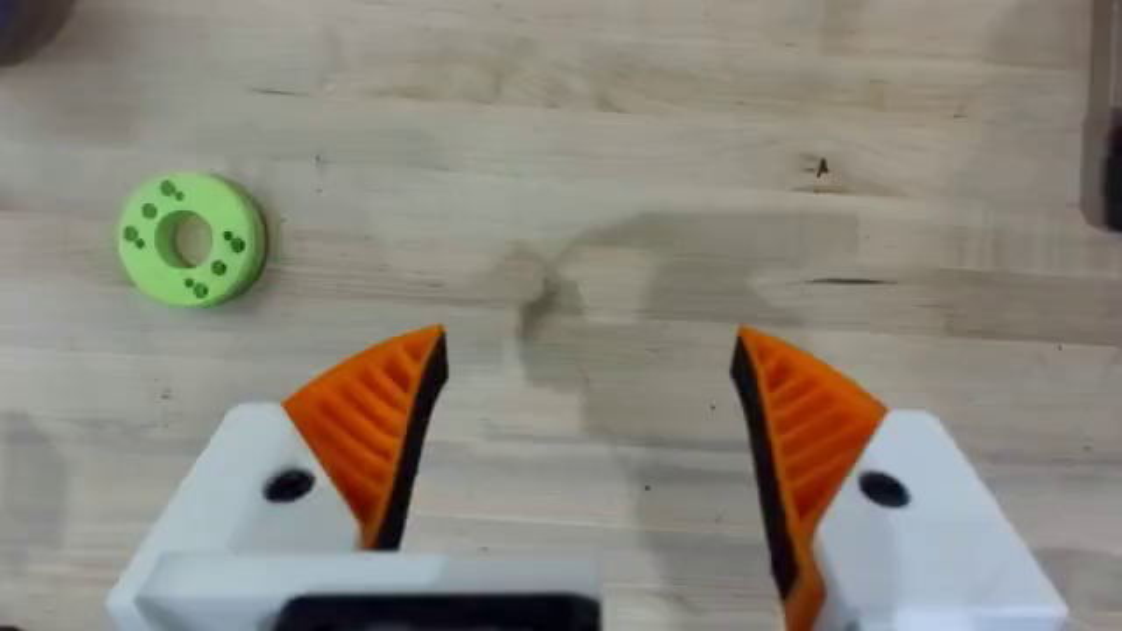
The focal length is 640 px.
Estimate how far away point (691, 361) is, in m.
0.435
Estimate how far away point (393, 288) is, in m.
0.435
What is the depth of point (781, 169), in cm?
42.8
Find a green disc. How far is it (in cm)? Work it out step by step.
Pixel: (181, 195)
Endpoints: (118, 240), (265, 240)
Size in pixels = 265 − 118 = 147 px
Physical size ≈ 9.3 cm
Distance = focal length × physical size / size in pixels = 640 × 9.3 / 147 = 40.5 cm
